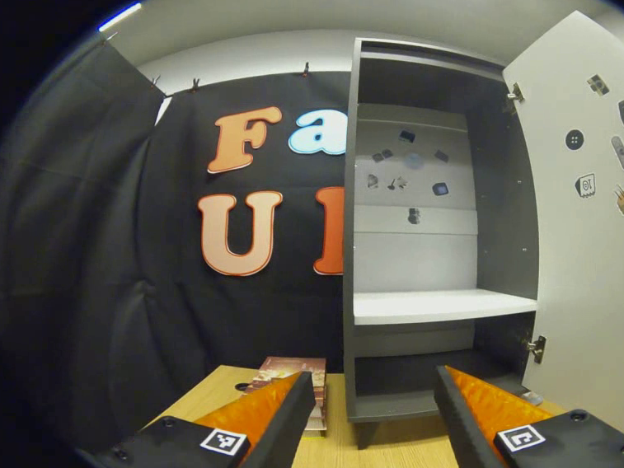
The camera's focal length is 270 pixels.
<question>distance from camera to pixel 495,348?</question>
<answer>I'd say 18.2 inches.</answer>
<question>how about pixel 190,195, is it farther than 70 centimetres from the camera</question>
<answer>Yes</answer>
